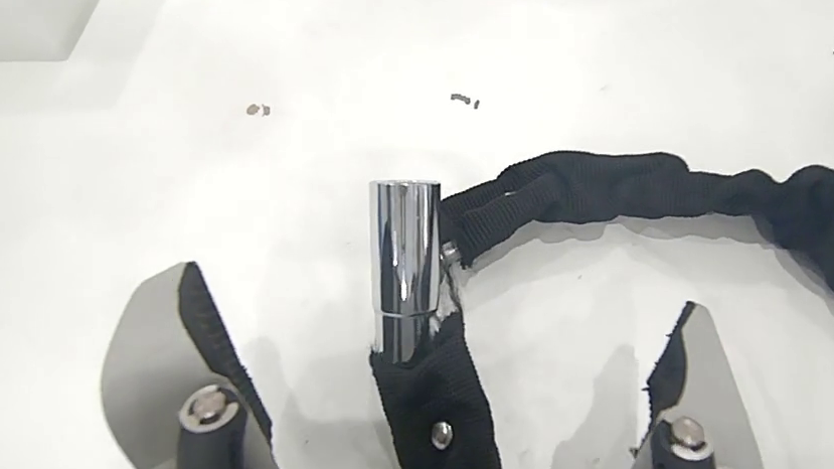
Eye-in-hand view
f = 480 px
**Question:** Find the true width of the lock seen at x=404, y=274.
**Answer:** The lock seen at x=404, y=274: about 1.9 cm.

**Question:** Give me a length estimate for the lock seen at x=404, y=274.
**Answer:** It comes to about 4.6 cm.

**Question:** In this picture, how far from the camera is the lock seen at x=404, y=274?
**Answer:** About 12.2 cm from the camera.

